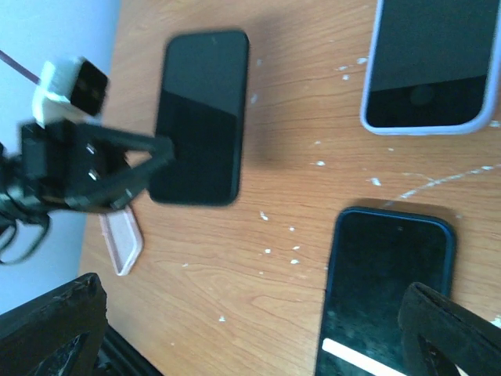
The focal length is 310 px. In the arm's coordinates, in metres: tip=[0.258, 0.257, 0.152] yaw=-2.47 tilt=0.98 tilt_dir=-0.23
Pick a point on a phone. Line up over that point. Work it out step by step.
Phone: pixel (385, 250)
Going straight down, the gripper lands at: (401, 272)
Error right in the picture ≈ -0.008 m
Error up in the picture ≈ 0.014 m
Picture right, in the arm's axes = (cos(yaw), sin(yaw)) = (cos(-2.47), sin(-2.47)) = (-0.783, -0.622)
Picture up, in the arm's axes = (-sin(yaw), cos(yaw)) = (0.622, -0.783)
Move = error right × picture right + error up × picture up = -0.008 × (-0.783, -0.622) + 0.014 × (0.622, -0.783) = (0.015, -0.006) m
Target = tip + move = (0.258, 0.257) + (0.015, -0.006) = (0.273, 0.251) m
Distance to move = √(0.015² + (-0.006)²) = 0.016 m
Lined up before the move (within 0.02 m)? 0.016 < 0.02, so yes
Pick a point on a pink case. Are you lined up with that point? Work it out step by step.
Pink case: pixel (119, 225)
Going straight down, the gripper lands at: (401, 272)
Error right in the picture ≈ -0.415 m
Error up in the picture ≈ 0.059 m
Picture right, in the arm's axes = (cos(yaw), sin(yaw)) = (cos(-2.47), sin(-2.47)) = (-0.783, -0.622)
Picture up, in the arm's axes = (-sin(yaw), cos(yaw)) = (0.622, -0.783)
Move = error right × picture right + error up × picture up = -0.415 × (-0.783, -0.622) + 0.059 × (0.622, -0.783) = (0.362, 0.212) m
Target = tip + move = (0.258, 0.257) + (0.362, 0.212) = (0.620, 0.469) m
Distance to move = √(0.362² + 0.212²) = 0.420 m
Lined up (within 0.02 m)? 0.420 ≥ 0.02, so no
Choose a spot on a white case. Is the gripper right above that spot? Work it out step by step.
White case: pixel (486, 113)
Going straight down, the gripper lands at: (401, 272)
Error right in the picture ≈ 0.056 m
Error up in the picture ≈ 0.086 m
Picture right, in the arm's axes = (cos(yaw), sin(yaw)) = (cos(-2.47), sin(-2.47)) = (-0.783, -0.622)
Picture up, in the arm's axes = (-sin(yaw), cos(yaw)) = (0.622, -0.783)
Move = error right × picture right + error up × picture up = 0.056 × (-0.783, -0.622) + 0.086 × (0.622, -0.783) = (0.010, -0.102) m
Target = tip + move = (0.258, 0.257) + (0.010, -0.102) = (0.268, 0.155) m
Distance to move = √(0.010² + (-0.102)²) = 0.102 m
Lined up (within 0.02 m)? 0.102 ≥ 0.02, so no
